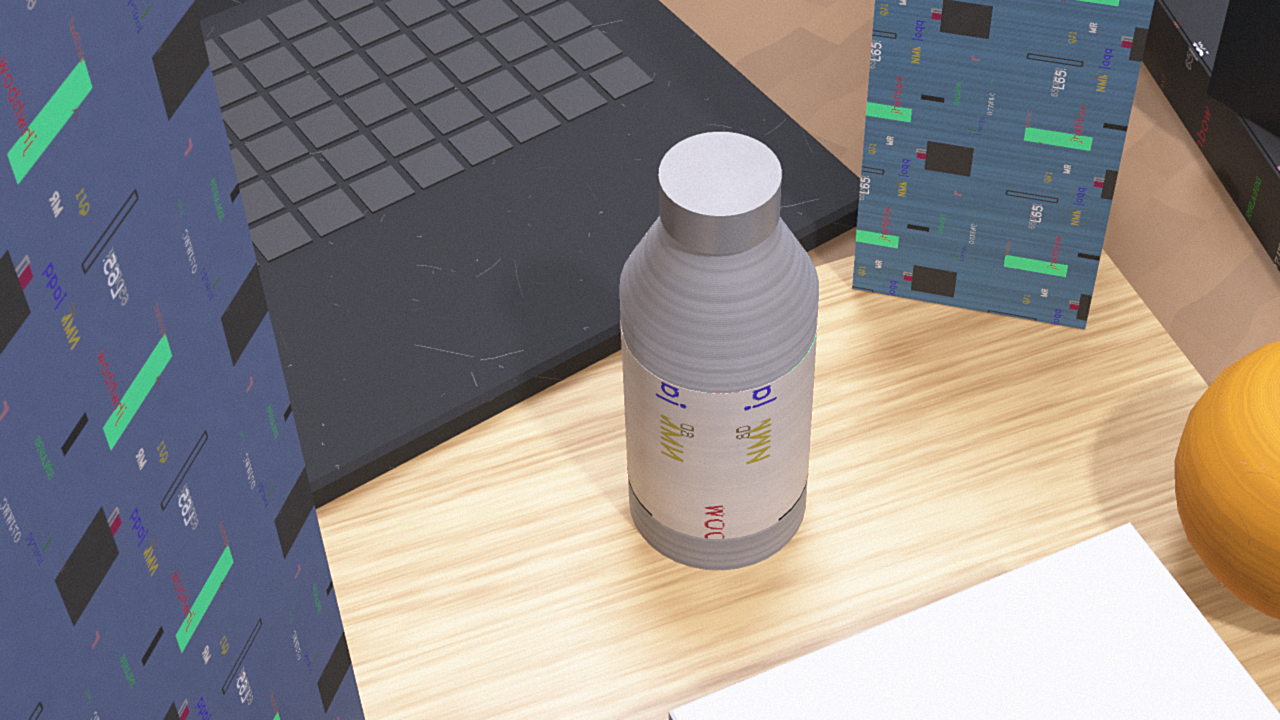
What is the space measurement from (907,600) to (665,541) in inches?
2.74

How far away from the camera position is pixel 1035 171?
582 mm

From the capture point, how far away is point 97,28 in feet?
1.00

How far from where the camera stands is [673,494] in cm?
54.7

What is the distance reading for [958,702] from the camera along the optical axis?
464 millimetres

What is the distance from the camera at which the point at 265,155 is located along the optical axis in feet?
2.20

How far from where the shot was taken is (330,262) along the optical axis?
2.090 ft

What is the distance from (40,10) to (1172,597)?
0.31 m

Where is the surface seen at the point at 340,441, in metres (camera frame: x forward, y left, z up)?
(0.588, 0.088, -0.024)

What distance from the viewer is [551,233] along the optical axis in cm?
64.3

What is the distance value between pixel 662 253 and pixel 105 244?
200 mm

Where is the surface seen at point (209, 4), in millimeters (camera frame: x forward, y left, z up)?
(721, 155, 128)

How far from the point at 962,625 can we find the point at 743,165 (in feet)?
0.40

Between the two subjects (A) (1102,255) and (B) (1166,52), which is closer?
(A) (1102,255)

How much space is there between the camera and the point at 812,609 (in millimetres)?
558

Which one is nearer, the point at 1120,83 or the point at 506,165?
the point at 1120,83

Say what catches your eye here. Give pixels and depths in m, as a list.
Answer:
- bottle (718,359): 0.501 m

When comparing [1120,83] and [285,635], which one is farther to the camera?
[1120,83]
